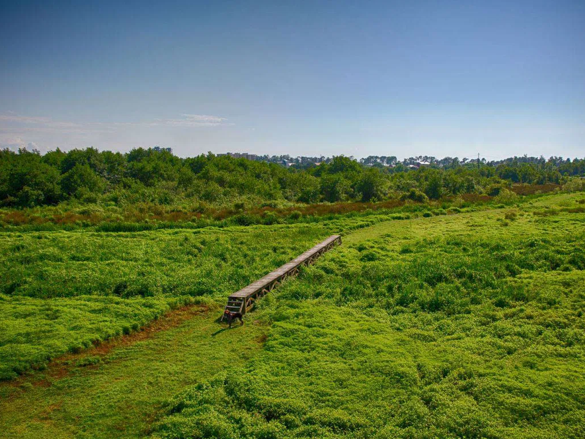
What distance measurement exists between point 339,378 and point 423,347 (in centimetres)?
294

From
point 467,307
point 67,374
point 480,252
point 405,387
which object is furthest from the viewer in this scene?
point 480,252

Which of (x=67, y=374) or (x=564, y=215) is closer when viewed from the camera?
(x=67, y=374)

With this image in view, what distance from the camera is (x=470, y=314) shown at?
1133cm

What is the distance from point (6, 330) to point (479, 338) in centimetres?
1549

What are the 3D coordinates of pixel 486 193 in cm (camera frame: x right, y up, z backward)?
(3874, 516, -6300)

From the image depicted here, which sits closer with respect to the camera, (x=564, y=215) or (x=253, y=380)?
(x=253, y=380)

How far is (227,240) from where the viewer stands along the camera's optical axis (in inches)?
958

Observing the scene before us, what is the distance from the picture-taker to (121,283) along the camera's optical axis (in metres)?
16.1

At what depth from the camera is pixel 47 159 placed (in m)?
70.8

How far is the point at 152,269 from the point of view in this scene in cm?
1815

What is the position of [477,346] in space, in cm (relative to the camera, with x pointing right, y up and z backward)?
(547, -374, -933)

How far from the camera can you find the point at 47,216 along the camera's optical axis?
3429 centimetres

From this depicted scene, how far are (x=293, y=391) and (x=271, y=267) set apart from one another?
33.8 feet

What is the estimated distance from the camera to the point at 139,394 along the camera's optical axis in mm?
8583

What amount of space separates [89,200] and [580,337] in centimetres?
5426

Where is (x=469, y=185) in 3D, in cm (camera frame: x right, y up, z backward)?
(3613, 688, -6449)

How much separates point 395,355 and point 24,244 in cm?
2399

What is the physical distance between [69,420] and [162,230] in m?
22.3

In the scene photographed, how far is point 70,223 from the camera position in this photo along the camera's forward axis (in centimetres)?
3124

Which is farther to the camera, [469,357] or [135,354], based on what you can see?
[135,354]

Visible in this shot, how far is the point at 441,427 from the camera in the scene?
6608mm

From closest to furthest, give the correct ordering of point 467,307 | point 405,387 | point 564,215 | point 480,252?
1. point 405,387
2. point 467,307
3. point 480,252
4. point 564,215
